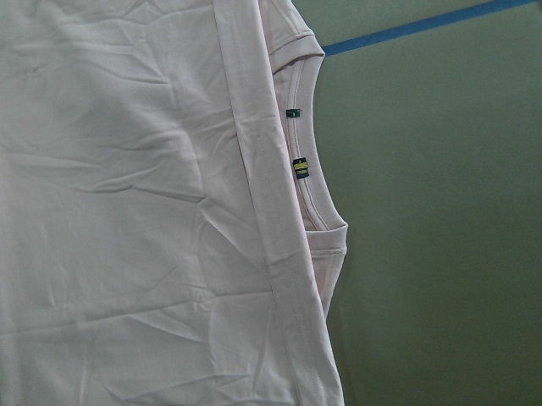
Estimate depth: point x=191, y=272. I need it in metres. Reply in plain English. -> Looks like 0.351 metres.
Along the viewing direction, how far away is point x=4, y=359 in metres? Reply in plain English. -> Roughly 0.373 metres.
What is the Euclidean distance between point x=212, y=62 and point x=318, y=68 in metres? Reply in plain English. -> Close to 0.099 metres.
how about point x=158, y=334, is it farther than 0.2 metres from the camera -> Yes
How far is point x=318, y=68 from me, looking through this camera in metres? Reply in plain English. -> It's about 0.348 metres away.
What's the z-distance of point x=39, y=373 from the camera in metres? Reply in plain English. -> Maybe 0.365 metres.
For this image, determine the depth of point x=212, y=62. I need it in metres. Reply in plain English. -> Its depth is about 0.368 metres.
